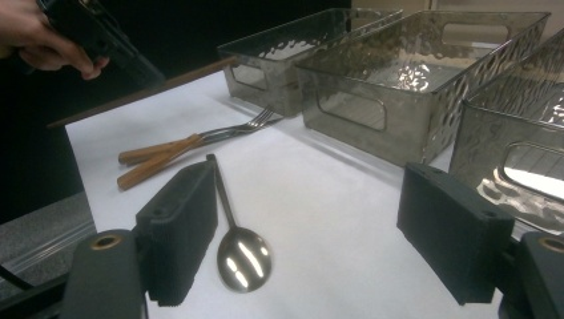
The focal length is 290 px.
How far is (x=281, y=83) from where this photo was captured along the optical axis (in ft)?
1.153

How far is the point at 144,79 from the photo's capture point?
0.350m

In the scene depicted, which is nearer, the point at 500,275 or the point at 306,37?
the point at 500,275

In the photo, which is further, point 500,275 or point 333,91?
point 333,91

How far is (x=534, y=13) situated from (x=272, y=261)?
405 mm

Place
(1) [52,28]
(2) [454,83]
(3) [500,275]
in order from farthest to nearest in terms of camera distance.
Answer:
(1) [52,28]
(2) [454,83]
(3) [500,275]

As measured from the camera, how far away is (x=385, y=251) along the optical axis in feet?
0.656

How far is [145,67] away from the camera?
1.125 feet

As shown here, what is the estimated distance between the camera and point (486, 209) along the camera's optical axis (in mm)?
70

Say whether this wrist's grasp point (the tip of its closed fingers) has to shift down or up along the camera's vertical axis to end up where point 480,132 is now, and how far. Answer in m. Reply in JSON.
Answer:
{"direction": "up", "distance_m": 0.025}

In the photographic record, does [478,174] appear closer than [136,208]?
Yes

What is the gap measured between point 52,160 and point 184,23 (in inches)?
28.13

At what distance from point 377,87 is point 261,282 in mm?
177

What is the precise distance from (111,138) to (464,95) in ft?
1.413

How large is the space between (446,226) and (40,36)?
0.395m

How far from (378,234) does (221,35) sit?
3.555 feet

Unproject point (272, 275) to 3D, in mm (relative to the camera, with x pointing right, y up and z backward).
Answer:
(-7, -80, -197)

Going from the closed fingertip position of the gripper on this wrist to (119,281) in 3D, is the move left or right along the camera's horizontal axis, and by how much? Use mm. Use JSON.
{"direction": "left", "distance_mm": 38}

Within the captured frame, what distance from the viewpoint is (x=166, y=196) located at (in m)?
0.075

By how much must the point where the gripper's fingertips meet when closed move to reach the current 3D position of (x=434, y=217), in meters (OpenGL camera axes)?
(0.036, -0.010, 0.028)

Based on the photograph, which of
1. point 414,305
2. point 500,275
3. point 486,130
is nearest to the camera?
point 500,275

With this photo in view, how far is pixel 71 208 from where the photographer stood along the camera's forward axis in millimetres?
1289

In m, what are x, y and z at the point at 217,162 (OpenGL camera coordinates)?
(-0.071, -0.004, -0.320)

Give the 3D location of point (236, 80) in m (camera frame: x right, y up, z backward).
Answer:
(-0.067, 0.117, -0.428)

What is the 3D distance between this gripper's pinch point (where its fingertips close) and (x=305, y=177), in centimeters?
16.6

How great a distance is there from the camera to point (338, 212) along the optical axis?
0.774 ft

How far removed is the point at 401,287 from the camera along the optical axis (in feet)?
0.584
